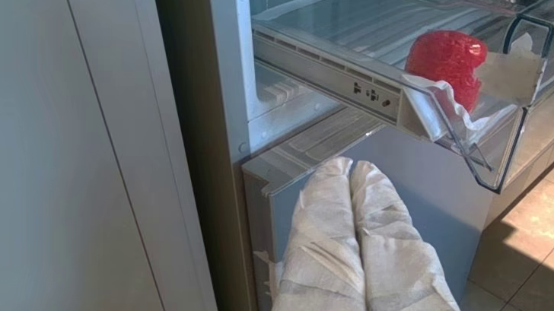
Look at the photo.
(1) How far into the scene is the point at 221,280, counting from the camera?
Options: 11.9 in | 2.9 in | 24.4 in | 5.8 in
Solution: 24.4 in
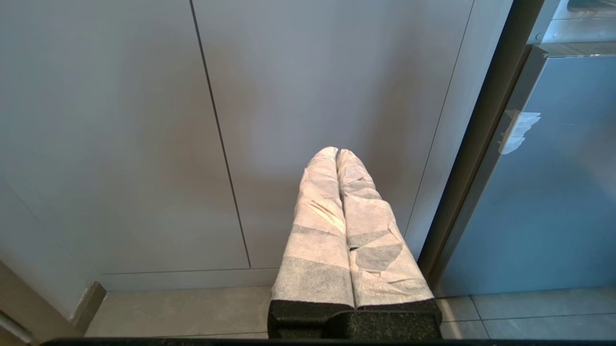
(2) How far into the scene is the point at 443,205, counting from the camera?
Options: 8.4 in | 16.7 in | 4.2 in | 33.3 in
Solution: 33.3 in
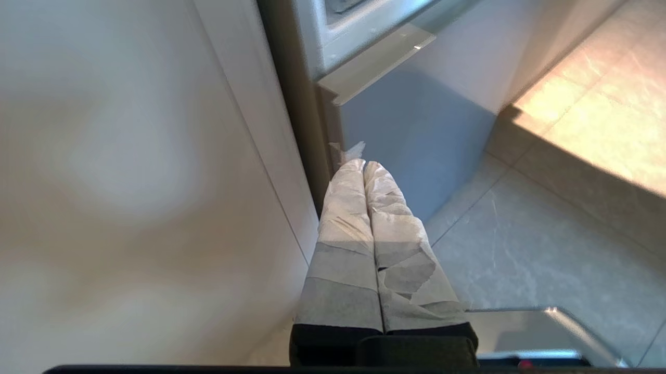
(3) How far into the scene is the point at 618,148, counting from the camera?
Options: 5.6 in | 11.6 in | 24.2 in | 50.4 in
Solution: 50.4 in
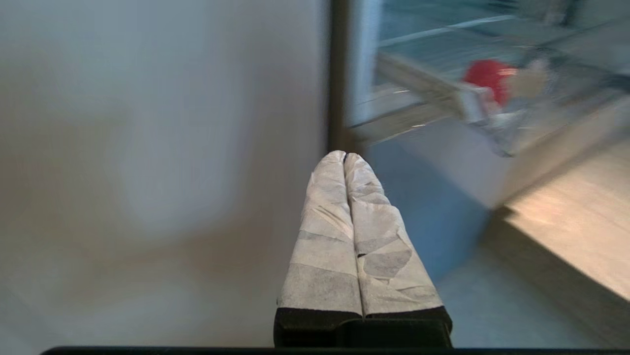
(4) How far into the scene is the point at 505,211, counting from the camera?
Options: 34.2 in | 58.2 in
Solution: 58.2 in
